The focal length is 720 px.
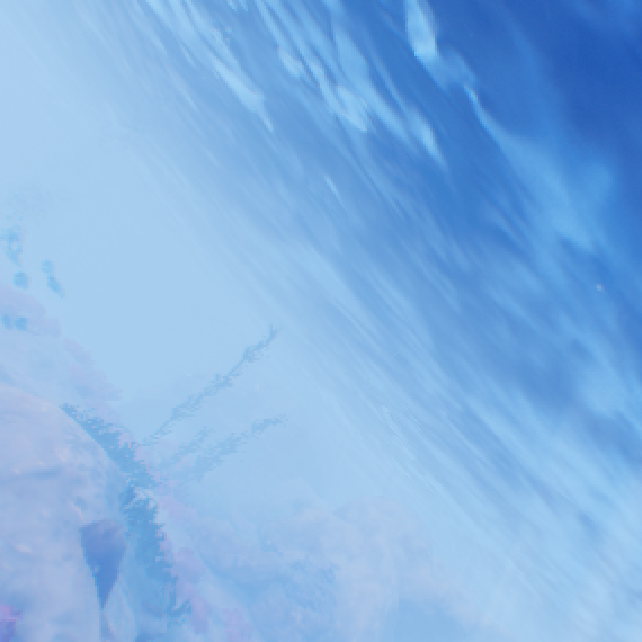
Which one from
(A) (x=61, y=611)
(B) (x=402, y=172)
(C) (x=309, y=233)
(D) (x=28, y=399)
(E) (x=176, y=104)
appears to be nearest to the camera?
(A) (x=61, y=611)

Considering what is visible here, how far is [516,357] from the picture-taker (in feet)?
59.8

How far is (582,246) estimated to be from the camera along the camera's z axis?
12.4 meters

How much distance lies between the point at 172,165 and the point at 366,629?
1145 inches

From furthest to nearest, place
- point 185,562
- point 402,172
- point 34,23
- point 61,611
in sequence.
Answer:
point 34,23, point 185,562, point 402,172, point 61,611

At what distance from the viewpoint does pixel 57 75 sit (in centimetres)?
6287

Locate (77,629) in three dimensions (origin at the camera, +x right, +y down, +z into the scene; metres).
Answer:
(-4.77, 6.20, 14.35)

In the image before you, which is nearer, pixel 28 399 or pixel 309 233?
pixel 28 399

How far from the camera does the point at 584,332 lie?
14.2m

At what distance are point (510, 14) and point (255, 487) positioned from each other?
41.9m

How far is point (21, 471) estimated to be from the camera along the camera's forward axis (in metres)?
16.5

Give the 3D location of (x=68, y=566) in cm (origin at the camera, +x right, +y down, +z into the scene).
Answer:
(-518, 521, 1529)

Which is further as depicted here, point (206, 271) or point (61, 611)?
point (206, 271)

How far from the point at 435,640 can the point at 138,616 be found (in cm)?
2036

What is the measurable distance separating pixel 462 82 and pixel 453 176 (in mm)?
2682

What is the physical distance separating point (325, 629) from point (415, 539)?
10.5m

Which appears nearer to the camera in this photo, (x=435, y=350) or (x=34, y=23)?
(x=435, y=350)

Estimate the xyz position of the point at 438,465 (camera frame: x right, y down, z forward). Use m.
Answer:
(6.49, 7.99, 38.21)

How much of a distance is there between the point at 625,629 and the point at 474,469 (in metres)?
9.35

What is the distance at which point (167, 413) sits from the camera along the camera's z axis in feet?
168

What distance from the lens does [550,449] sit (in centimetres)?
2065

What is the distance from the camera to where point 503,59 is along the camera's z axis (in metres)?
11.2

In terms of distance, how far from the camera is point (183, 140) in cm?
3699
